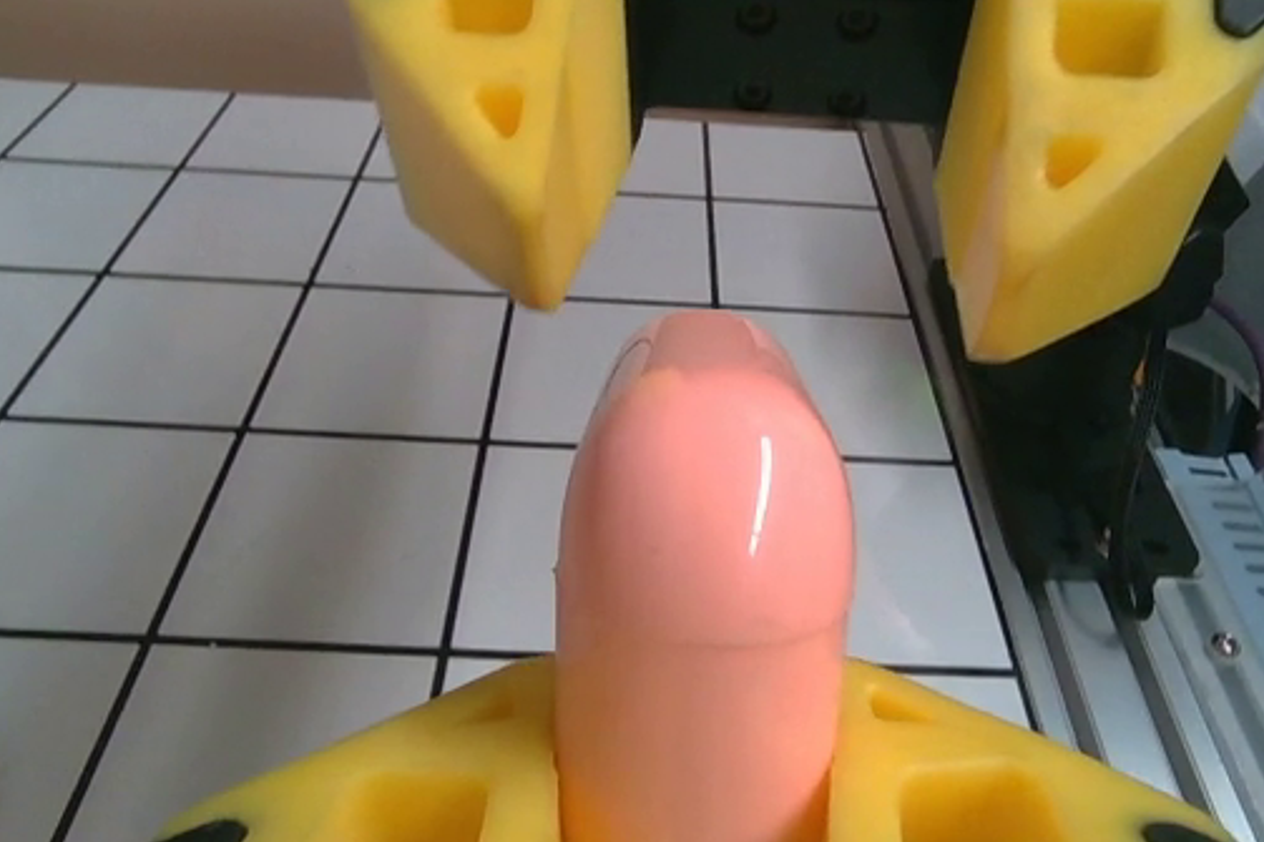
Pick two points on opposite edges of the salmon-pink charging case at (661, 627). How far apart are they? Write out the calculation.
Real span ≈ 2.0 cm
Endpoints: (560, 625), (846, 631)
Apparent span = sqrt((846 - 560)^2 + (631 - 625)^2) = 286 px
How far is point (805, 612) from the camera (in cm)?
6.4
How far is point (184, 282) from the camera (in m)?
0.48
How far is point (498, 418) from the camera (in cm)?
42.6
